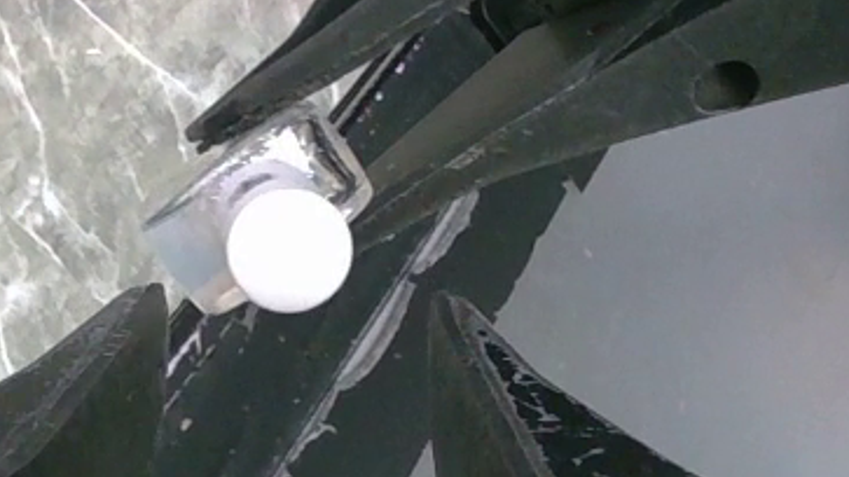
check: width of the white cap seen at [291, 232] < 2.7 centimeters? Return a boolean.
true

What is the distance between the camera and the white cap seen at [291, 232]?
12.2 centimeters

